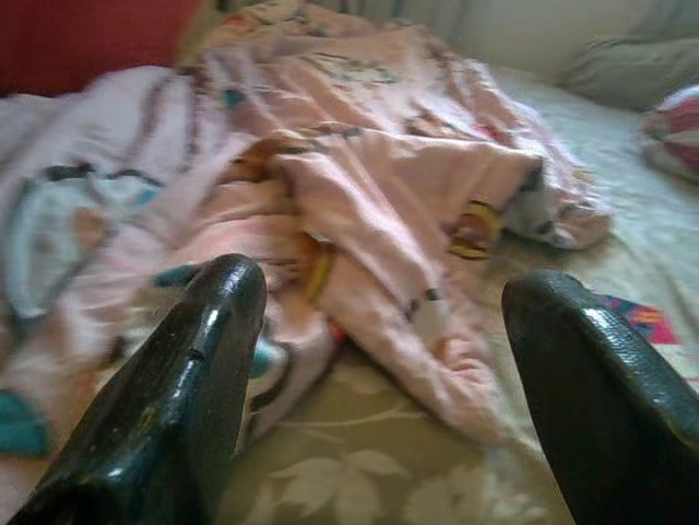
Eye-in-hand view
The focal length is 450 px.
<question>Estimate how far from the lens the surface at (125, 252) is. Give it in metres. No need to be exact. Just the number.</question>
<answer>0.32</answer>
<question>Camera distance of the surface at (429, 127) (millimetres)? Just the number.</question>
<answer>746</answer>
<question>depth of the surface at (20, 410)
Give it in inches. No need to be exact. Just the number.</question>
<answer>9</answer>
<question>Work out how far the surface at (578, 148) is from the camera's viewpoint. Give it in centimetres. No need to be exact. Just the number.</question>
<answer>98</answer>
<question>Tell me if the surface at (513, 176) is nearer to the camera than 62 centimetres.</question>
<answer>yep</answer>
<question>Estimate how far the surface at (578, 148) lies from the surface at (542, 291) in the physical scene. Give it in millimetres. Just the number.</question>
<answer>1037</answer>
